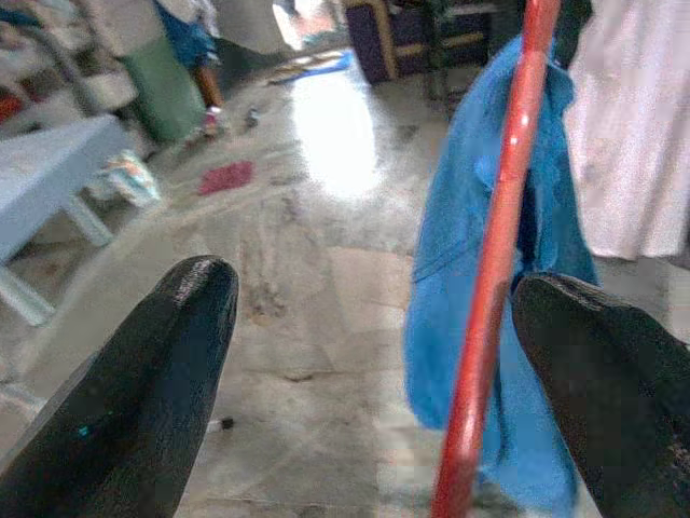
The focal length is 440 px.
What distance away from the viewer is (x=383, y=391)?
99.5 cm

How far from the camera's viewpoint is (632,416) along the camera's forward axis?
65 mm

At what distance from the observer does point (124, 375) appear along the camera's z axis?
6.3cm

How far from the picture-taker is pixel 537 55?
14.4 centimetres

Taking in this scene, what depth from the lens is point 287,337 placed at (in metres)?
1.179

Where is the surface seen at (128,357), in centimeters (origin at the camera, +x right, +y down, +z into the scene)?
(-3.3, 1.5, 6.6)

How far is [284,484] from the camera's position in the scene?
89.1 cm

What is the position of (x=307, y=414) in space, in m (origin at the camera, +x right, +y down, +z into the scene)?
(-0.094, 0.357, 0.992)

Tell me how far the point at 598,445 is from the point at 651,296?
3.839 feet

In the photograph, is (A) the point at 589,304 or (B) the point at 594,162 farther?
(B) the point at 594,162

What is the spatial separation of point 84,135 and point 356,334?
754 millimetres

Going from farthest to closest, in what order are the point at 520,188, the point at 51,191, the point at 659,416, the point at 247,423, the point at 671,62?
the point at 247,423 → the point at 671,62 → the point at 51,191 → the point at 520,188 → the point at 659,416

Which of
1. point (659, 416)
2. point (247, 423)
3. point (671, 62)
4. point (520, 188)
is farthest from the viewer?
point (247, 423)

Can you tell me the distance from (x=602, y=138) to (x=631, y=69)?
0.448 feet

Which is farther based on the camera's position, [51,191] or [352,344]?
[352,344]

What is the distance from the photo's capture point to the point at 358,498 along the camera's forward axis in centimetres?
84.5

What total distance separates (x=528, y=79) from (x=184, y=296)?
0.133 meters

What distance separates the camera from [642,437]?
63 millimetres

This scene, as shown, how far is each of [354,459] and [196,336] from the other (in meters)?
0.918

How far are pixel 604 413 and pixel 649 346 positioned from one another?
13mm

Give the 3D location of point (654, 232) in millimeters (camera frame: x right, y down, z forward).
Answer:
(723, -57, 1034)

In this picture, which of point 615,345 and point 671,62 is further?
point 671,62

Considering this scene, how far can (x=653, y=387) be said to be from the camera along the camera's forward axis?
62mm
